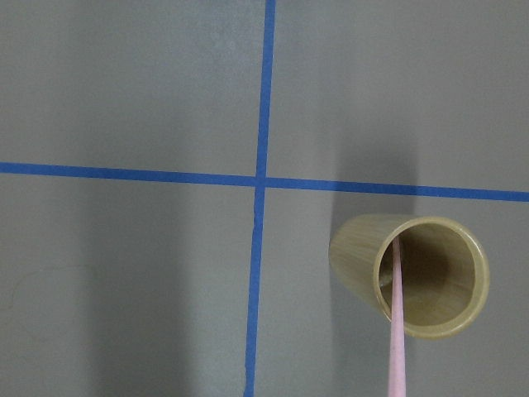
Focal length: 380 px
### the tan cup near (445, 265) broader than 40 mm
yes

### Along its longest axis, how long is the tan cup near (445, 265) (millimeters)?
129 mm

